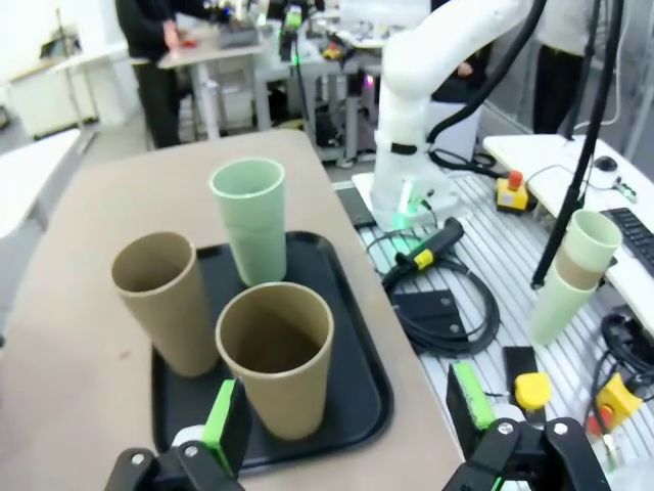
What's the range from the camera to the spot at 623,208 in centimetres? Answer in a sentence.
The distance between the camera and the spot at 623,208 comes out to 76.6 cm.

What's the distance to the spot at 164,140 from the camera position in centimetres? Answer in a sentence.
The camera is separated from the spot at 164,140 by 215.0 cm.

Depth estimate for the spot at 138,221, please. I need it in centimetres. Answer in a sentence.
The spot at 138,221 lies at roughly 62.2 cm from the camera.

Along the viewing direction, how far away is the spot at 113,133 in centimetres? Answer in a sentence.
From the lens, the spot at 113,133 is about 314.7 cm away.

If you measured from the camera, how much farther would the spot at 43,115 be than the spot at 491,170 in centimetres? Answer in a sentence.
The spot at 43,115 is more remote from the camera than the spot at 491,170 by 219.3 cm.

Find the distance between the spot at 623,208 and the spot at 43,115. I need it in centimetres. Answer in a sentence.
Measured in 3D, the distance from the spot at 623,208 to the spot at 43,115 is 481.9 cm.

